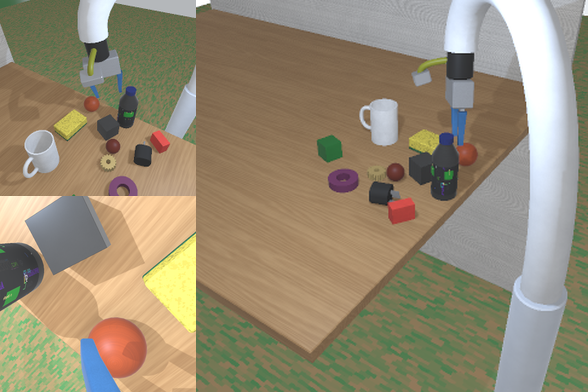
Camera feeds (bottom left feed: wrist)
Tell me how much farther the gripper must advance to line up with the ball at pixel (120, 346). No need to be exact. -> 3 cm
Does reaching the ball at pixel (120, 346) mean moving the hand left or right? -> right
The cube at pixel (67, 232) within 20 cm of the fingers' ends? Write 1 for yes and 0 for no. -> 1
